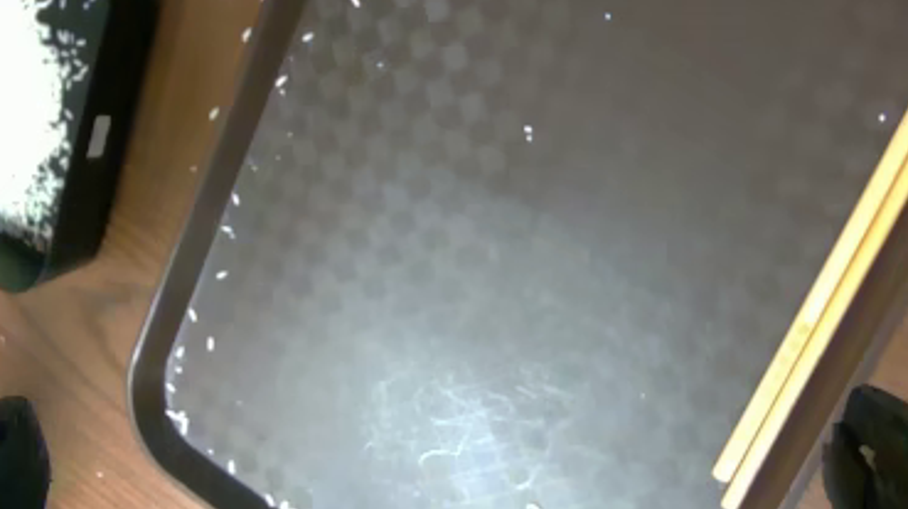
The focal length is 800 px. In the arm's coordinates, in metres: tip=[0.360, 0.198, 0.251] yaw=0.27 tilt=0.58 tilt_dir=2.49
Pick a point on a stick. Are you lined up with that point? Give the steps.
Stick: at (892, 161)
Spot straight below the gripper: (652, 267)
Offset right in the image ~ 0.088 m
Offset up in the image ~ 0.044 m
Image right, in the arm's axes = (cos(yaw), sin(yaw)) = (cos(0.27), sin(0.27)) = (0.964, 0.267)
Image up, in the arm's axes = (-sin(yaw), cos(yaw)) = (-0.267, 0.964)
Move = offset right * image right + offset up * image up = 0.088 * (0.964, 0.267) + 0.044 * (-0.267, 0.964) = (0.073, 0.066) m
New position = tip + move = (0.360, 0.198) + (0.073, 0.066) = (0.433, 0.264) m
Distance to move = sqrt(0.073**2 + 0.066**2) = 0.098 m
Lined up (within 0.02 m)? 0.098 >= 0.02, so no
